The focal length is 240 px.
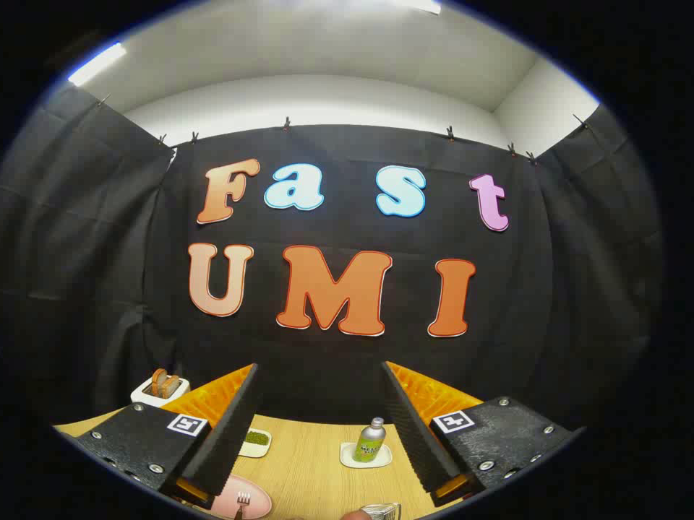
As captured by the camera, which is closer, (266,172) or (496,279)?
(496,279)

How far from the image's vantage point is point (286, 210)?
824 mm

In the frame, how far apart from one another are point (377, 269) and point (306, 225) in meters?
0.295

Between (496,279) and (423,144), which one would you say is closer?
(496,279)

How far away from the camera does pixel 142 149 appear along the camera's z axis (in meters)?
0.717

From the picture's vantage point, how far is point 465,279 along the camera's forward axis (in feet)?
2.508

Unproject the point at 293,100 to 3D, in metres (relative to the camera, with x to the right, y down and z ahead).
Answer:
(-0.255, -0.992, 0.972)

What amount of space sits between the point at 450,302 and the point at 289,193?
731 mm

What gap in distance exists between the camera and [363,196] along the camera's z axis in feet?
2.705

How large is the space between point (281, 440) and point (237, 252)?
749 millimetres

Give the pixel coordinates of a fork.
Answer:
(243,500)

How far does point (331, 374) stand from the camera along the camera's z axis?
28.28 inches

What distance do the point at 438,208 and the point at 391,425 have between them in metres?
0.887

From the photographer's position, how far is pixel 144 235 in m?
0.776

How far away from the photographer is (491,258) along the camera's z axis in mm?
776

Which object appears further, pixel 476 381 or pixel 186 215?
pixel 186 215

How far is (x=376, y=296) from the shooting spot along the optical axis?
0.757 m

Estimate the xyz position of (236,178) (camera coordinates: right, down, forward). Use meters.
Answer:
(-0.452, -0.397, 0.858)
